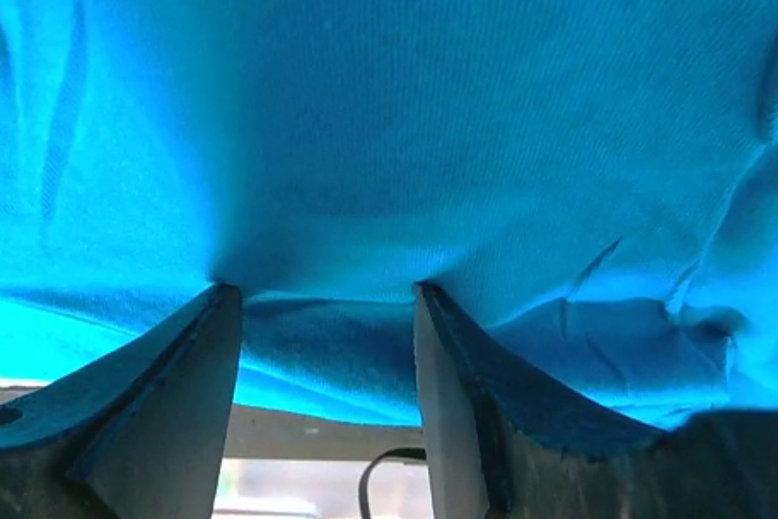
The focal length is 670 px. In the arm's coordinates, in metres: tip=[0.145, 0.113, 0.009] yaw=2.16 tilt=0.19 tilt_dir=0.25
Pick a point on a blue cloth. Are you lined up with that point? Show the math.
Blue cloth: at (543, 60)
Where the gripper would land: (326, 291)
Offset right in the picture ≈ 0.033 m
Offset up in the picture ≈ 0.067 m
Picture right, in the arm's axes = (cos(yaw), sin(yaw)) = (cos(2.16), sin(2.16)) = (-0.556, 0.831)
Picture up, in the arm's axes = (-sin(yaw), cos(yaw)) = (-0.831, -0.556)
Move = offset right · picture right + offset up · picture up = 0.033 · (-0.556, 0.831) + 0.067 · (-0.831, -0.556) = (-0.074, -0.010) m
Target = tip + move = (0.145, 0.113) + (-0.074, -0.010) = (0.071, 0.103) m
Distance to move = √((-0.074)² + (-0.010)²) = 0.075 m
Lined up (within 0.02 m)? 0.075 ≥ 0.02, so no
